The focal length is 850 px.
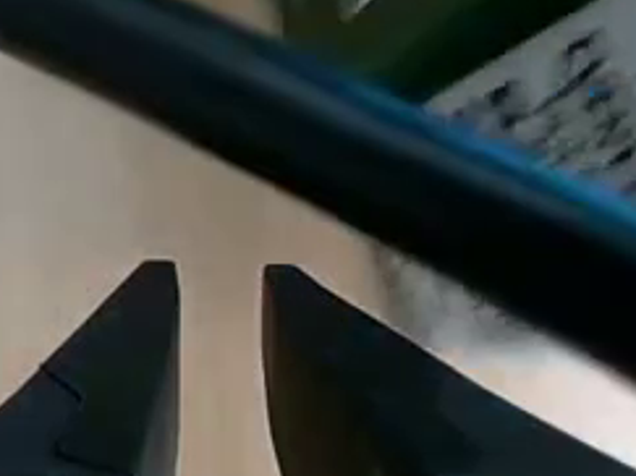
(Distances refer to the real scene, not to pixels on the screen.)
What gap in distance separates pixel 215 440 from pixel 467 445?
84 mm

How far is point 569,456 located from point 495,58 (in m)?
0.077

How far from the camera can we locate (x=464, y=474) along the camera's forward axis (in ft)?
0.204

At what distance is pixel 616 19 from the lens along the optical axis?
4.41 inches

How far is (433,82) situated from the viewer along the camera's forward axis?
0.452 ft

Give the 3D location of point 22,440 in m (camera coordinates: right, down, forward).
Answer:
(-0.022, 0.015, 0.061)

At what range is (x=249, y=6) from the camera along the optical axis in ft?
0.541

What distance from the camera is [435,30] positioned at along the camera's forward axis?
0.126 meters

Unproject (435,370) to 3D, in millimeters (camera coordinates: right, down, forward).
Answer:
(10, 11, 79)

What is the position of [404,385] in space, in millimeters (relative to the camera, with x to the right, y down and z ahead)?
(7, 12, 76)

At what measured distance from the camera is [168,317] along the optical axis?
3.45 inches

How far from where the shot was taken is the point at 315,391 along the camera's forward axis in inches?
3.33

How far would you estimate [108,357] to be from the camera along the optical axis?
3.02 inches

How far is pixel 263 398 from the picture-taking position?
150 mm
